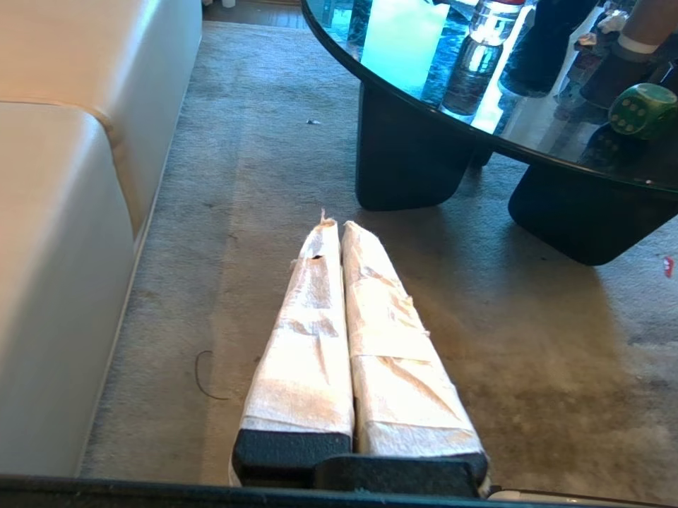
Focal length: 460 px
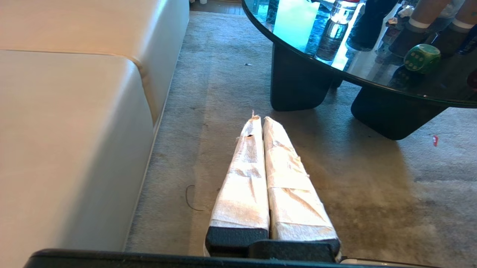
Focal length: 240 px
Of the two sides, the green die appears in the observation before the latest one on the right.
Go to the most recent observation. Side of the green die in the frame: right.
